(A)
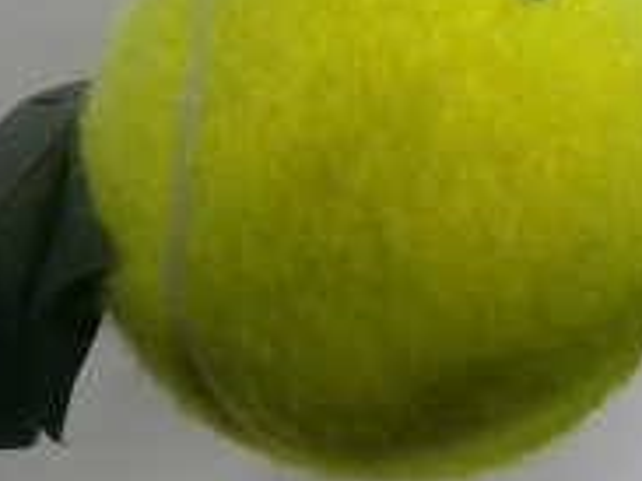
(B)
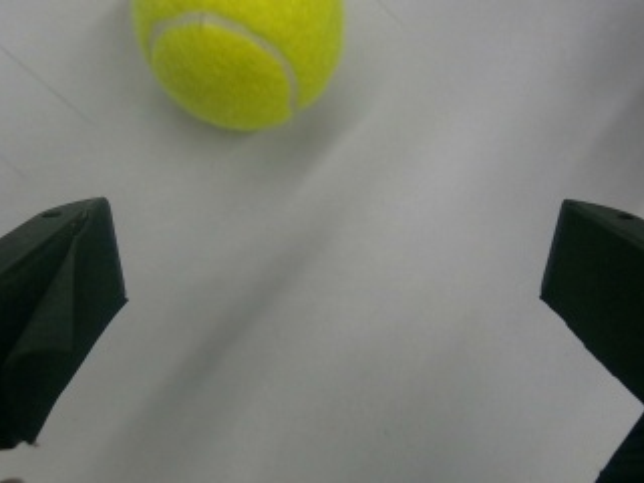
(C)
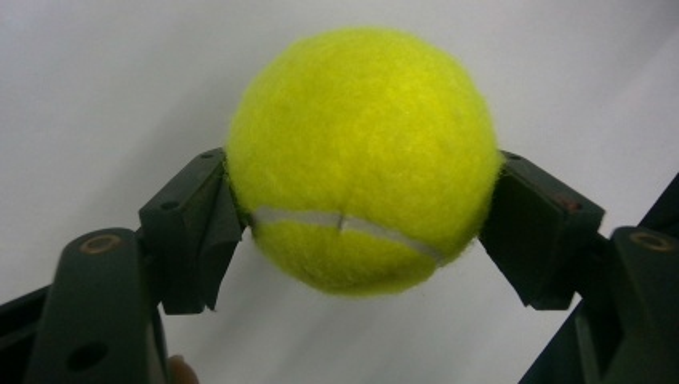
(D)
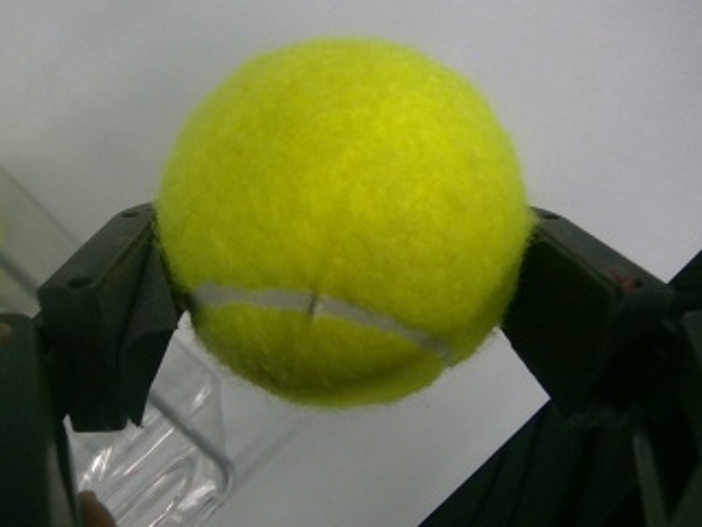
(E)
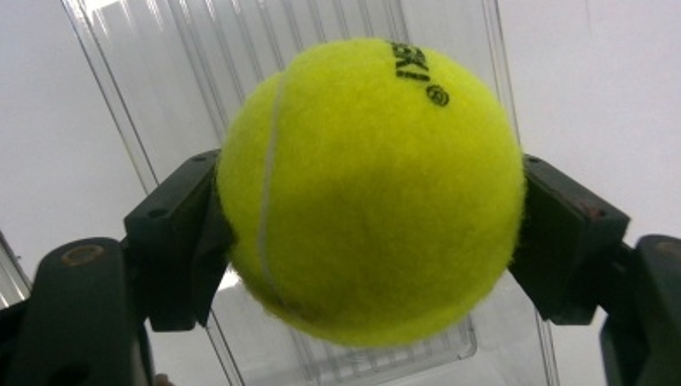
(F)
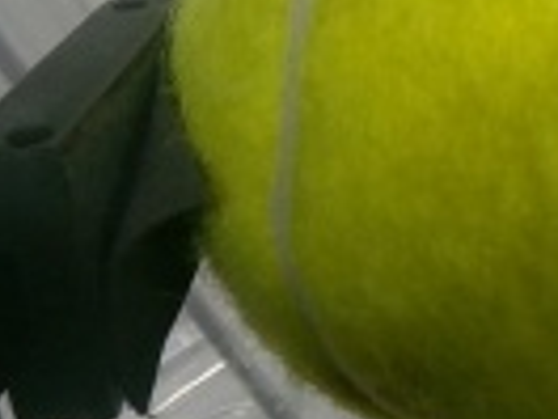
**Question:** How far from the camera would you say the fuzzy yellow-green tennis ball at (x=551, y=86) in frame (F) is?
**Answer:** about 5.4 cm

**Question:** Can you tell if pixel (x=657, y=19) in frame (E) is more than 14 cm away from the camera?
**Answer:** yep

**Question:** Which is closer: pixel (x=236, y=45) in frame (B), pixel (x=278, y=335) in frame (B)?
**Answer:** pixel (x=236, y=45) in frame (B)

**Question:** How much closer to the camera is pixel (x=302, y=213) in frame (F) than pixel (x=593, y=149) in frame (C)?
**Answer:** 12.9 cm

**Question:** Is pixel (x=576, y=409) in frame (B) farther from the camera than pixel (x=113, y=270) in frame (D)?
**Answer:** yep

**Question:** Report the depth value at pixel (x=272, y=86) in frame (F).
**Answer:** about 6.5 cm

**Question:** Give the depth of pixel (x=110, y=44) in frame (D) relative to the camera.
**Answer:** about 17.9 cm

